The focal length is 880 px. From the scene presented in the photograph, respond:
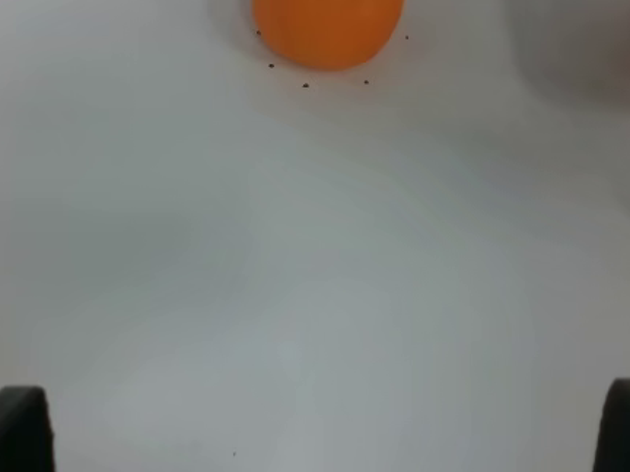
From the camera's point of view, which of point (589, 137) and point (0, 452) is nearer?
point (0, 452)

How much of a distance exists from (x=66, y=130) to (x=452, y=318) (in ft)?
0.74

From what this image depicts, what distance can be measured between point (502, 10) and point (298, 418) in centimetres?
28.6

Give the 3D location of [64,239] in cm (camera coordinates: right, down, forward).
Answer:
(-12.3, 0.2, 43.5)

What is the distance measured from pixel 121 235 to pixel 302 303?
97 mm

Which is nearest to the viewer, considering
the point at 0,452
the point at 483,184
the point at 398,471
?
the point at 0,452

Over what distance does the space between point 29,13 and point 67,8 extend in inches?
0.85

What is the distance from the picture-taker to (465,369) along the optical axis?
0.41m

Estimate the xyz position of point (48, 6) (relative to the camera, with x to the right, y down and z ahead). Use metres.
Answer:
(-0.156, -0.135, 0.519)

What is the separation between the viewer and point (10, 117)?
47.4 cm

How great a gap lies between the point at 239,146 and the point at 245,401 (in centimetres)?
14.4

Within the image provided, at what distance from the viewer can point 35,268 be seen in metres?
0.43

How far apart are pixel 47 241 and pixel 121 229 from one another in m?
0.04

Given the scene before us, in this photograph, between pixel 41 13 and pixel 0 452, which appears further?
pixel 41 13

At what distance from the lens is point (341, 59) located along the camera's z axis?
1.580 ft

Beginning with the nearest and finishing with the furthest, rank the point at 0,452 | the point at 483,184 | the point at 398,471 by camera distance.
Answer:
the point at 0,452, the point at 398,471, the point at 483,184

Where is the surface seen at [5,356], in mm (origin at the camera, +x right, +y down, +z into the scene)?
(-140, 54, 401)

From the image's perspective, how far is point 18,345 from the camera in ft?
1.32

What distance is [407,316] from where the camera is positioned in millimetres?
421

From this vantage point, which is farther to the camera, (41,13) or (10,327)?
(41,13)

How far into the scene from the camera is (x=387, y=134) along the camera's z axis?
481 mm

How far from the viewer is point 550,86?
50.4 cm

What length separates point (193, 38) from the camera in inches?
20.13
